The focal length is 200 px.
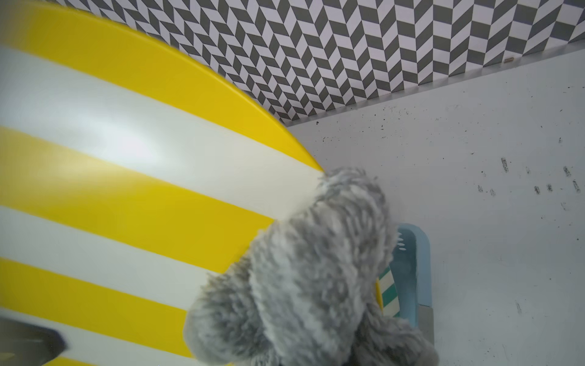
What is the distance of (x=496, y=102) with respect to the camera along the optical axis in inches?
11.92

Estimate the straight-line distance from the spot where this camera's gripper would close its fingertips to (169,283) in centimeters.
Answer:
7.0

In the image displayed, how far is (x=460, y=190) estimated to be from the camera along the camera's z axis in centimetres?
27.3

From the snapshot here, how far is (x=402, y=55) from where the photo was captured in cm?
33.9

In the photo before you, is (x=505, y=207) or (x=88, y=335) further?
(x=505, y=207)

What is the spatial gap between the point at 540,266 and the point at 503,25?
29.8cm

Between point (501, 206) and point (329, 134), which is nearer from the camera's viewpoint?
point (501, 206)

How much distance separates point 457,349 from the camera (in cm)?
20.9

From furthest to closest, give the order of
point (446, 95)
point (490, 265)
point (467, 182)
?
1. point (446, 95)
2. point (467, 182)
3. point (490, 265)

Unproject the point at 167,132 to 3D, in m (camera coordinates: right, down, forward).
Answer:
(-0.056, -0.022, 0.087)

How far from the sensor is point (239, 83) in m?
0.450

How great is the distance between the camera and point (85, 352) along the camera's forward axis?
11.4cm

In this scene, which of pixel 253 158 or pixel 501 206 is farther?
pixel 501 206

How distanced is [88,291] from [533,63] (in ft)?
1.783

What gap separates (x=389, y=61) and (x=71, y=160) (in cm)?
41.1

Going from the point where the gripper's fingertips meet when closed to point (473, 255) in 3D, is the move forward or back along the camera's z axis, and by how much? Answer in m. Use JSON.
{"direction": "forward", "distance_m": 0.142}

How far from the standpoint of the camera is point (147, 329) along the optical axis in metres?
0.114

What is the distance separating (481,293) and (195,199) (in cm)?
29.3

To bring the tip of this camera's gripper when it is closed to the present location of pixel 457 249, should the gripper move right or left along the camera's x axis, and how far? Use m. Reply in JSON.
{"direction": "right", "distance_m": 0.189}

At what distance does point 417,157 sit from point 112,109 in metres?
0.353

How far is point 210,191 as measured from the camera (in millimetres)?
94

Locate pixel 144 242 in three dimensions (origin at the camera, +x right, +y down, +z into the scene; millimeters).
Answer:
(-77, 26, 101)

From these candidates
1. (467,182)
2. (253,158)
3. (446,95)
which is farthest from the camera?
(446,95)

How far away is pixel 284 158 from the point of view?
0.293 ft

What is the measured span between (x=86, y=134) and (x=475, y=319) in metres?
0.338

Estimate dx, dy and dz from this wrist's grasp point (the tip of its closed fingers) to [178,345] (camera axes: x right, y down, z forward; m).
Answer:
(-0.067, 0.030, 0.018)

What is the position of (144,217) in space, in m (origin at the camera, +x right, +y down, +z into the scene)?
(-0.073, 0.013, 0.097)
